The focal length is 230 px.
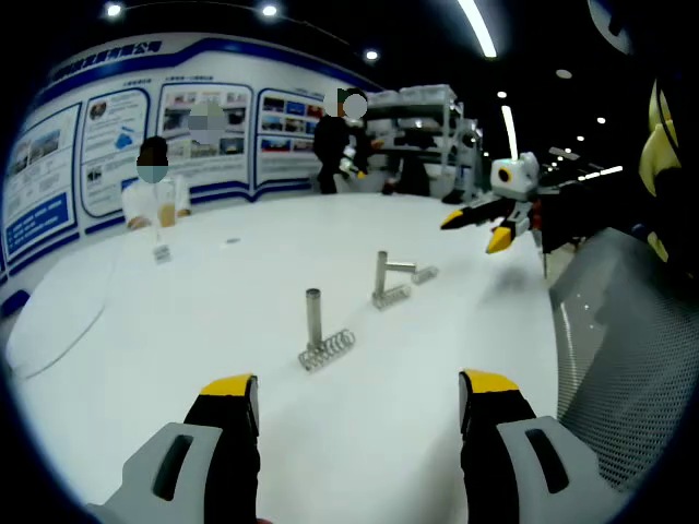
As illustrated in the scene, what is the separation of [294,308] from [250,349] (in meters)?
0.08

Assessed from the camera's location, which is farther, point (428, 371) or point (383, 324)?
point (383, 324)

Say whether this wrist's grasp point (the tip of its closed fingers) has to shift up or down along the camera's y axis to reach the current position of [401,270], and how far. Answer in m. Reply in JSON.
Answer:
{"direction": "up", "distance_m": 0.055}

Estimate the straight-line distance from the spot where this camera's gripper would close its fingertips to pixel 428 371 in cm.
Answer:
8.7

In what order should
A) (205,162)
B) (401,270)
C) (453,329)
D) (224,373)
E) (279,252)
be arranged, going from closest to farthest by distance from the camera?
(224,373)
(453,329)
(401,270)
(279,252)
(205,162)

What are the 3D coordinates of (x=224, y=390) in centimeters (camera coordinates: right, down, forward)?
(-5.8, 5.5, 8.1)

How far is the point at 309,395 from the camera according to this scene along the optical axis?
14.8 centimetres

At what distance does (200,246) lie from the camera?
0.43 meters

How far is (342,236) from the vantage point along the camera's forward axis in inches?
20.72

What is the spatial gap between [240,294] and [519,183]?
1.417 feet

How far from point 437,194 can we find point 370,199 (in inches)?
48.64

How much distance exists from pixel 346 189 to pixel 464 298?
1424mm

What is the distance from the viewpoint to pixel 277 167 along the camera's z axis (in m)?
2.19

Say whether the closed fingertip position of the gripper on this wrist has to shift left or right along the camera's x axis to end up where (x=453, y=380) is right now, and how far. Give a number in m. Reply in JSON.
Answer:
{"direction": "right", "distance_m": 0.078}

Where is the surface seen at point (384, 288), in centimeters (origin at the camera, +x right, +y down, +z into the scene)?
(4.0, 2.8, 30.5)

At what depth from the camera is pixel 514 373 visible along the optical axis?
0.521 feet

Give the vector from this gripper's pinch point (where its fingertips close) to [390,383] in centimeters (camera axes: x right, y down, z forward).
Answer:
(2.4, 3.1, 4.6)

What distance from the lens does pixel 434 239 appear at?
543 mm

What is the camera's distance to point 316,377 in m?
0.17

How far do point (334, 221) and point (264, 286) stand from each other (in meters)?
0.42

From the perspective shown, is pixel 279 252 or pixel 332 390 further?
pixel 279 252

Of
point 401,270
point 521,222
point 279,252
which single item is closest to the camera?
point 521,222

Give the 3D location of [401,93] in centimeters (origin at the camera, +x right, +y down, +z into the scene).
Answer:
(54.2, -202.4, 208.9)

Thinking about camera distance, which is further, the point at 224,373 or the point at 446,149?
the point at 446,149

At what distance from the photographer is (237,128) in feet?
5.53

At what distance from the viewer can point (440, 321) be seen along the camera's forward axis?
0.24m

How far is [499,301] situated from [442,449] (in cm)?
23.7
